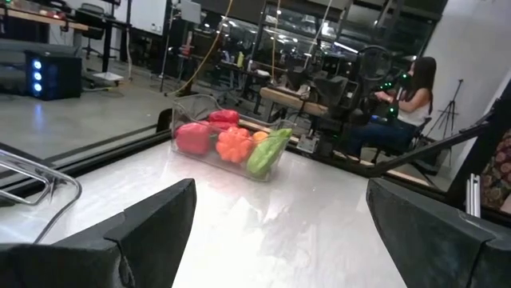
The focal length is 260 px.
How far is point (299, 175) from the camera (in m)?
0.63
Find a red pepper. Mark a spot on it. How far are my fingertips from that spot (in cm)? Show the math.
Where the fingertips would meet: at (282, 191), depth ≈ 11.0 cm
Red pepper: at (192, 133), depth ≈ 54.1 cm
Forward = object depth - fingertip depth = 54.1 - 11.0 = 43.1 cm
Right of the fingertips ≈ -14.7 cm
Down from the fingertips ≈ -4.7 cm
Total distance = sqrt(forward^2 + right^2 + down^2) = sqrt(43.1^2 + (-14.7)^2 + (-4.7)^2) = 45.8 cm
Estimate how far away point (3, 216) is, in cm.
29.1
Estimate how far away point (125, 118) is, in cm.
308.5
